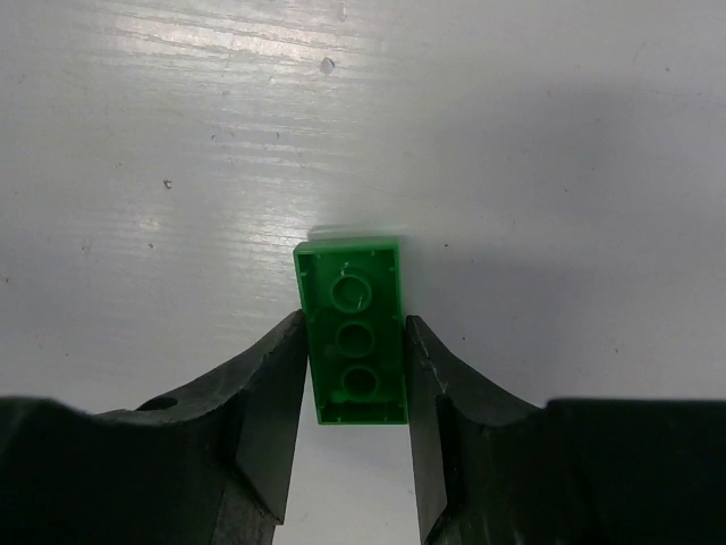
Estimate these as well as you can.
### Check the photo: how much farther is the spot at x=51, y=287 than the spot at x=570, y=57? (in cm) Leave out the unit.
4

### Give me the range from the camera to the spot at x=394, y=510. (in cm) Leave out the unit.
18

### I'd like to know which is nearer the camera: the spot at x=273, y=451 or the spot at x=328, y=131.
spot at x=273, y=451

